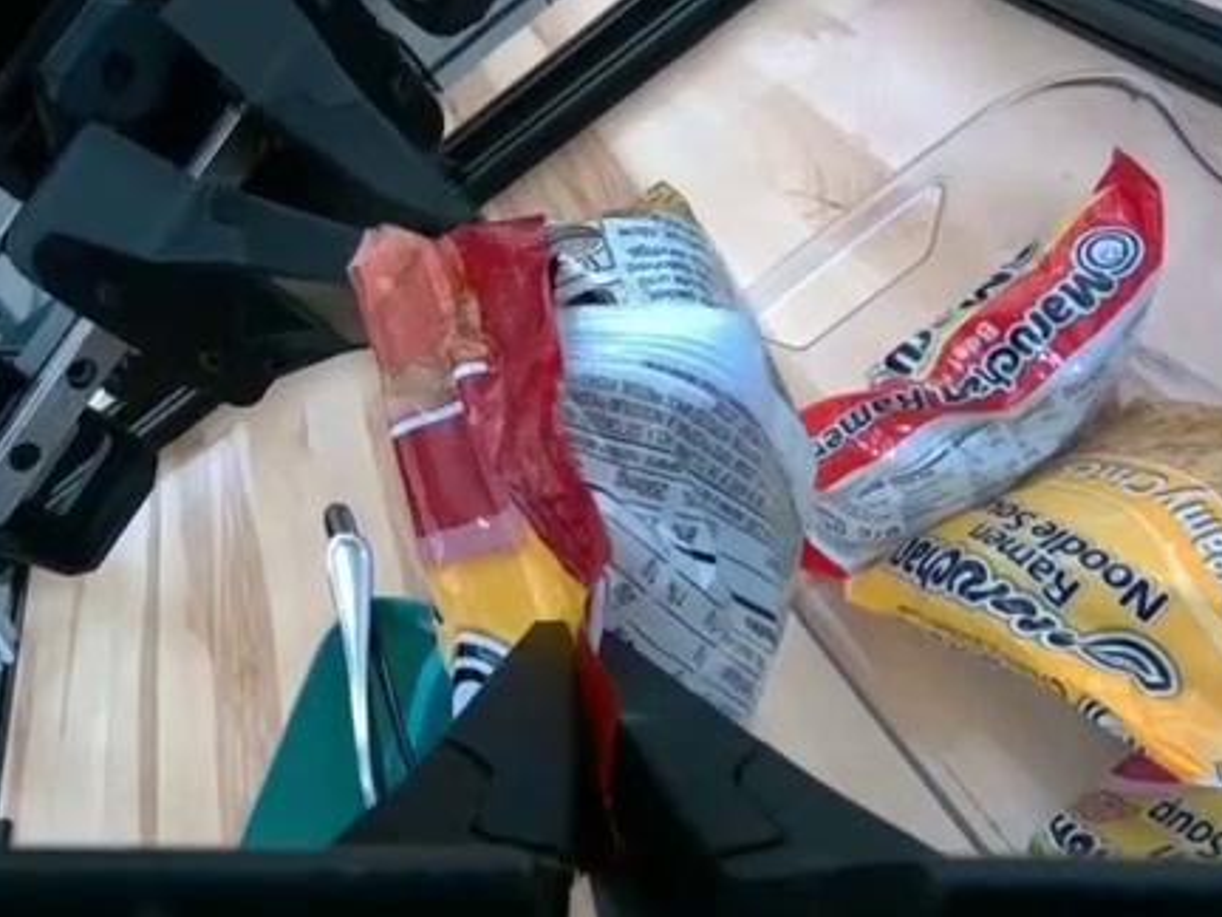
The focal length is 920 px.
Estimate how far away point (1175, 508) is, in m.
0.225
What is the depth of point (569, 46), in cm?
63.2
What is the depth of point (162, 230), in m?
0.157
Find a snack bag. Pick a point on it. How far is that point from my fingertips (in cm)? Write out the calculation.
Where the fingertips would meet: at (578, 663), depth ≈ 10.9 cm
Snack bag: at (994, 380), depth ≈ 24.5 cm
Ahead = object depth - fingertip depth = 24.5 - 10.9 = 13.6 cm
Right of the fingertips ≈ 12.5 cm
Down from the fingertips ≈ -5.2 cm
Straight-line distance = √(ahead² + right² + down²) = √(13.6² + 12.5² + (-5.2)²) = 19.2 cm
